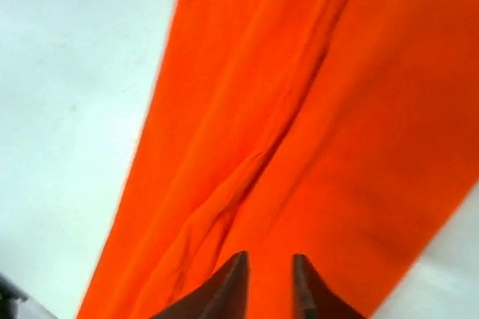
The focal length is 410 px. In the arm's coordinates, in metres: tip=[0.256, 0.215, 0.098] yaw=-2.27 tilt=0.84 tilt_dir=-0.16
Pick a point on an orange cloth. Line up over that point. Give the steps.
Orange cloth: at (335, 101)
Going straight down, the gripper lands at: (346, 227)
Offset right in the image ≈ -0.007 m
Offset up in the image ≈ 0.063 m
Image right, in the arm's axes = (cos(yaw), sin(yaw)) = (cos(-2.27), sin(-2.27)) = (-0.644, -0.765)
Image up, in the arm's axes = (-sin(yaw), cos(yaw)) = (0.765, -0.644)
Move = offset right * image right + offset up * image up = -0.007 * (-0.644, -0.765) + 0.063 * (0.765, -0.644) = (0.053, -0.035) m
Target = tip + move = (0.256, 0.215) + (0.053, -0.035) = (0.309, 0.180) m
Length of the move = sqrt(0.053^2 + (-0.035)^2) = 0.064 m
Lined up to begin with (within 0.02 m)? 0.064 >= 0.02, so no
